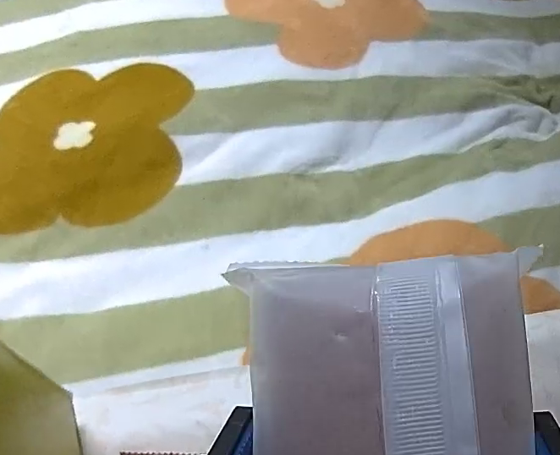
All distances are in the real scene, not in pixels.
> What's the as-the-crow-flies distance from pixel [268, 369] to pixel [260, 387]? No need to be exact.
4 millimeters
> Is pixel [94, 360] located more distant from the camera compared to pixel [374, 293]? (Y/N)
Y
> Depth of pixel [268, 369] from the viewer? No need to be exact.
109 millimeters
> Range to pixel [197, 300]? No need to be exact.
485 millimeters
